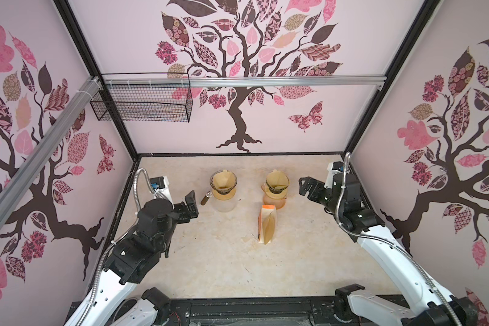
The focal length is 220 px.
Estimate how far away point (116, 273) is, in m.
0.439
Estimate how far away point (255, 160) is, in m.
1.218
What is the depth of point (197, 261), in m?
0.885
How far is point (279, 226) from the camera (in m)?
0.971
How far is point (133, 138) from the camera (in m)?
1.175
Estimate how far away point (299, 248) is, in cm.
91.5
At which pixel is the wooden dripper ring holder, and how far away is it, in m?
(224, 197), 0.916 m
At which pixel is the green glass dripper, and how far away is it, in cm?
(279, 189), 95.2 cm
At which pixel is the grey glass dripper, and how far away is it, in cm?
(223, 190), 87.6 cm
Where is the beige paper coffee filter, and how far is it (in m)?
(225, 178), 0.929 m
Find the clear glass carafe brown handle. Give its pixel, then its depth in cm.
(222, 206), 102.5 cm
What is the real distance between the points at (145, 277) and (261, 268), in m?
0.496
